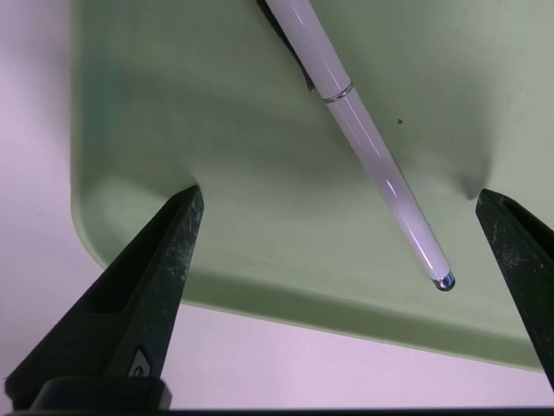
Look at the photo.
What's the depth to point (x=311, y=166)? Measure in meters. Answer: ~0.115 m.
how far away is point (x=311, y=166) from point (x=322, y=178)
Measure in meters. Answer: ~0.006 m.
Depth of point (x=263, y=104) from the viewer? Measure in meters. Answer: ~0.104 m.
